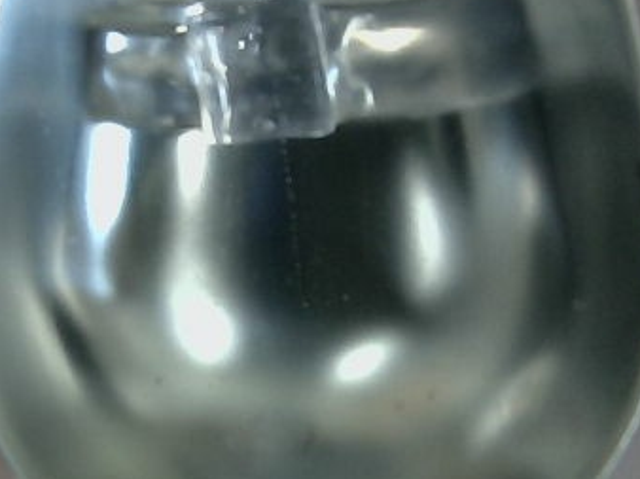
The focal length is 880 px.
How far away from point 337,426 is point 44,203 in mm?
46

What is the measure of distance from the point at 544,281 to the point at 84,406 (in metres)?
0.07

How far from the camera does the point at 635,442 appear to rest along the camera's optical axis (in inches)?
15.77

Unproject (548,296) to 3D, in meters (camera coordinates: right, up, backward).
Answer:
(0.031, -0.008, -0.127)

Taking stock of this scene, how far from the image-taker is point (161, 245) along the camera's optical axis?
109 mm

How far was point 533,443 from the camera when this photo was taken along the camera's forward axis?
4.56 inches

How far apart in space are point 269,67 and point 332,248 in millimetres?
25

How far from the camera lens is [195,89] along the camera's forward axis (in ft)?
0.37

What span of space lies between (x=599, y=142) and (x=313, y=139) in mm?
86

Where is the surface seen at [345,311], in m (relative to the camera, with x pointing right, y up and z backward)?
(0.003, -0.009, -0.111)

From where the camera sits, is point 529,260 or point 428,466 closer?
point 428,466

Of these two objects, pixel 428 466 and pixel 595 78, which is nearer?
pixel 428 466

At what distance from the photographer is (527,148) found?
0.13 m

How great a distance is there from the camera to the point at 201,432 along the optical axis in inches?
4.00

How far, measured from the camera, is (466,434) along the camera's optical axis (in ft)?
0.36

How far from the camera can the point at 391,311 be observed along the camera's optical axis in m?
0.11

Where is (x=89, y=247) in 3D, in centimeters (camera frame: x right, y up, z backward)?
(-2.9, -0.1, -10.8)

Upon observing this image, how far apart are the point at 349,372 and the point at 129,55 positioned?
0.05 meters

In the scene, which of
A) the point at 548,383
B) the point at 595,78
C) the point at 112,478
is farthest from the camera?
the point at 595,78

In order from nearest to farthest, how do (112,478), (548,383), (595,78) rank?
(112,478), (548,383), (595,78)

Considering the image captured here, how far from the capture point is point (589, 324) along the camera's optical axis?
5.77 inches

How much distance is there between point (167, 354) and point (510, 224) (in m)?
0.05
